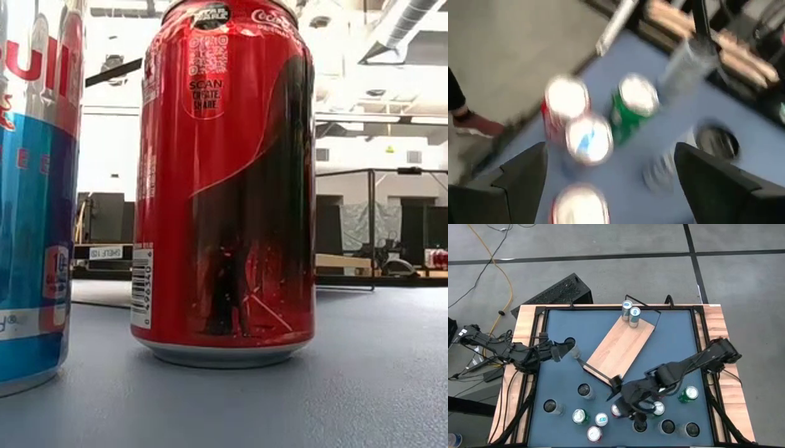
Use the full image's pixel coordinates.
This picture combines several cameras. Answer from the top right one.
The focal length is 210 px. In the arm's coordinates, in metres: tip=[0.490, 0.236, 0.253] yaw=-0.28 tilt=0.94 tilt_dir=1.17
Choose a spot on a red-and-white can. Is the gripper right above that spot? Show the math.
Red-and-white can: at (567, 98)
Going straight down, the gripper lands at: (583, 198)
Error right in the image: about -0.025 m
Error up in the image: about 0.112 m
Image right, in the arm's axes = (cos(yaw), sin(yaw)) = (cos(-0.28), sin(-0.28)) = (0.961, -0.276)
Image up, in the arm's axes = (-sin(yaw), cos(yaw)) = (0.276, 0.961)
Move = error right * image right + error up * image up = -0.025 * (0.961, -0.276) + 0.112 * (0.276, 0.961) = (0.007, 0.115) m
Target = tip + move = (0.490, 0.236) + (0.007, 0.115) = (0.497, 0.351) m
Distance to move = sqrt(0.007^2 + 0.115^2) = 0.115 m
Lined up (within 0.02 m)? 0.115 >= 0.02, so no
